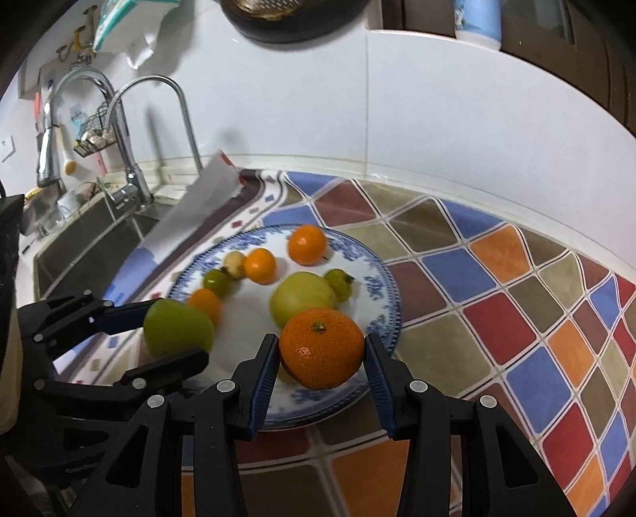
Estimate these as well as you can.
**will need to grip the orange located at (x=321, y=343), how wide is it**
approximately 3.9 centimeters

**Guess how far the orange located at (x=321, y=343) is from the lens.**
approximately 10.3 centimeters

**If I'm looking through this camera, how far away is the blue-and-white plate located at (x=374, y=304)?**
approximately 20.2 centimeters

